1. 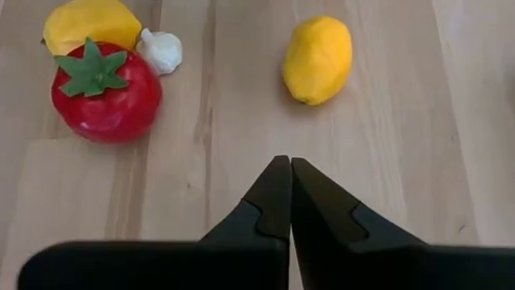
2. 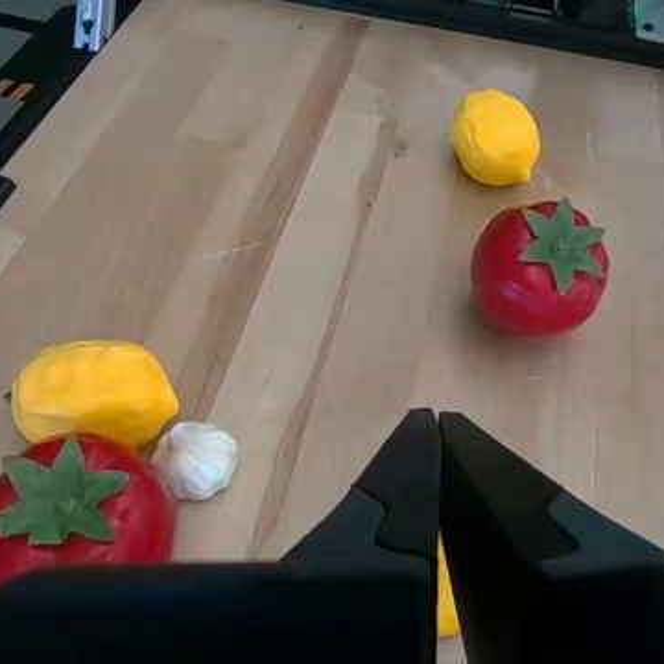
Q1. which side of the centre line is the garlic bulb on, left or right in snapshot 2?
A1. Left

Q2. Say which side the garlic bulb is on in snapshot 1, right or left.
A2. Left

